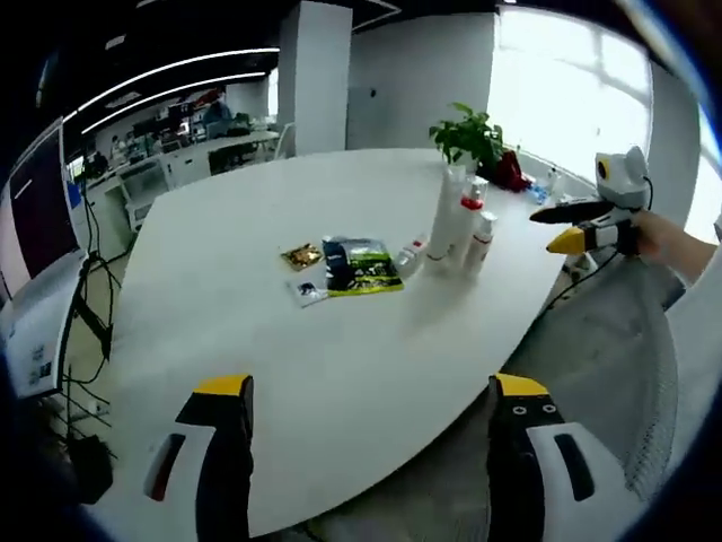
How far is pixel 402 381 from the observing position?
9.90 inches

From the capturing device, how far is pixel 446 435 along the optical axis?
0.677 ft

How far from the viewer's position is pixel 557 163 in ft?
5.234

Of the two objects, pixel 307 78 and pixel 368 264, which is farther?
pixel 307 78

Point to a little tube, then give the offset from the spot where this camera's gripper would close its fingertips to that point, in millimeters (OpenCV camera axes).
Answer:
(410, 255), offset (76, -76, 274)

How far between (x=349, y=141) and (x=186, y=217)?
354.4cm

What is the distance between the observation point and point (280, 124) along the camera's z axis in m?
2.594

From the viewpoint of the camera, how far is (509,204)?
2.514 feet

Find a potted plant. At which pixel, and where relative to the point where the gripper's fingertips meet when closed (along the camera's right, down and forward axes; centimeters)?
(467, 130), offset (44.8, -67.0, 73.0)

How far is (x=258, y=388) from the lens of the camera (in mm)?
227

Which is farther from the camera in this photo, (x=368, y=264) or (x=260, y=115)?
(x=260, y=115)

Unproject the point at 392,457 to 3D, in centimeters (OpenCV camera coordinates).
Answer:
(2.5, 18.2, 18.1)

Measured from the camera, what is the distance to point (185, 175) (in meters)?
1.614

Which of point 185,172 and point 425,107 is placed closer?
point 185,172

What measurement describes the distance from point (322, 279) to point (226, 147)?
2.312 meters

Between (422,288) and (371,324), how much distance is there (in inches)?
4.40

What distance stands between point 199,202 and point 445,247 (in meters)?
0.749

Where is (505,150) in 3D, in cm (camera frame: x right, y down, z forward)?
(68.6, -59.1, 92.2)

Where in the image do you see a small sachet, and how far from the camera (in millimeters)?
[305, 293], 350 millimeters

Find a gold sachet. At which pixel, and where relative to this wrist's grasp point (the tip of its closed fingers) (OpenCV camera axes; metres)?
(299, 255), offset (-0.119, -0.078, 0.298)

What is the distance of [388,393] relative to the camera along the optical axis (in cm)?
23.9

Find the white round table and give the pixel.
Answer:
[226,282]
